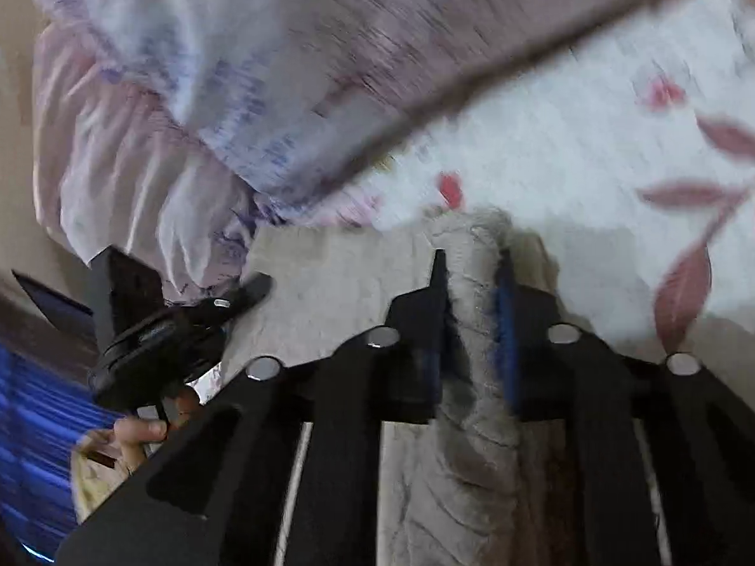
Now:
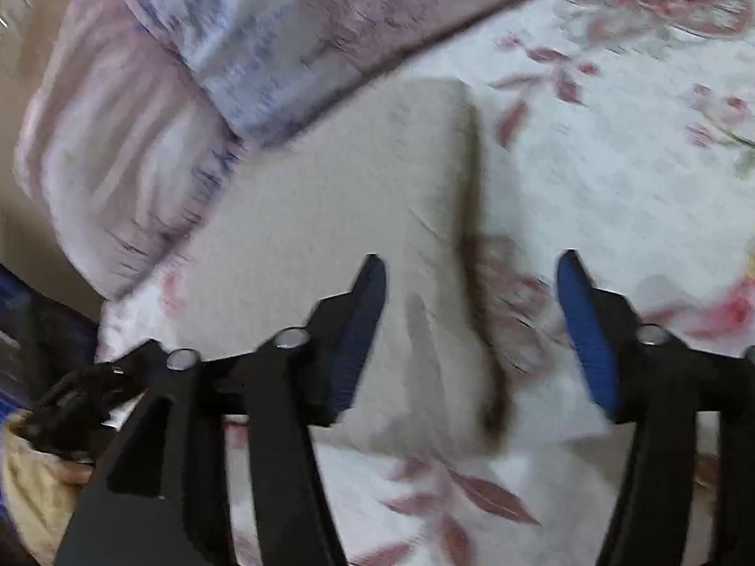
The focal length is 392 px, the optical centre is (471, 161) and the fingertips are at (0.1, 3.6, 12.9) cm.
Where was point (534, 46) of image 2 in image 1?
[712, 114]
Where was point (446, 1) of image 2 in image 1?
[538, 1]
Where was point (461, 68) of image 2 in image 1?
[581, 142]
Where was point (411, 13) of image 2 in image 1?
[478, 27]
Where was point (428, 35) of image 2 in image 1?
[514, 54]
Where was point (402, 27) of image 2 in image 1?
[464, 50]
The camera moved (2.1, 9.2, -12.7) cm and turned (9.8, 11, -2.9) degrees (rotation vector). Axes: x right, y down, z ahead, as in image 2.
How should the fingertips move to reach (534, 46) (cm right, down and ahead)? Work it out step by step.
In image 1: (712, 114)
Lens distortion: large, but it has little effect on this depth
Corrected for the turn = (712, 114) rotated by (-9.8, -11, 2.9) degrees = (618, 192)
Shift in y = 192 - 46 = 146 px
Pixels from centre = 192 - 161 = 31 px
Depth = (focal length * move down - pixels from centre * move ahead) / shift = (392 * 9.2 - 31 * (-12.7)) / 146 = (3606.4 - (-393.7)) / 146 = 4000.1 / 146 = 27.4 cm
Right of the camera: about 4.6 cm
Down from the camera: about -8.4 cm
From the fingertips = (right, down, depth) - fingertips = (4.6, -8.4, 27.4) - (0.1, 3.6, 12.9) = (4.5, -12.0, 14.5) cm
Would the fingertips close on that exact spot? no
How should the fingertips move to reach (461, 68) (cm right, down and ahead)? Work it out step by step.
In image 1: (581, 142)
Lens distortion: small
Corrected for the turn = (581, 142) rotated by (-9.8, -11, 2.9) degrees = (503, 213)
Shift in y = 213 - 68 = 145 px
Pixels from centre = 213 - 161 = 52 px
Depth = (focal length * move down - pixels from centre * move ahead) / shift = (392 * 9.2 - 52 * (-12.7)) / 145 = (3606.4 - (-660.4)) / 145 = 4266.8 / 145 = 29.4 cm
Right of the camera = (x - centre x) * depth / focal length = (461 - 471) * 29.4 / 392 = -0.8 cm
Down from the camera = (y - centre y) * depth / focal length = (68 - 161) * 29.4 / 392 = -7.0 cm
From the fingertips = (right, down, depth) - fingertips = (-0.8, -7.0, 29.4) - (0.1, 3.6, 12.9) = (-0.9, -10.6, 16.5) cm
Would the fingertips close on that exact spot? no
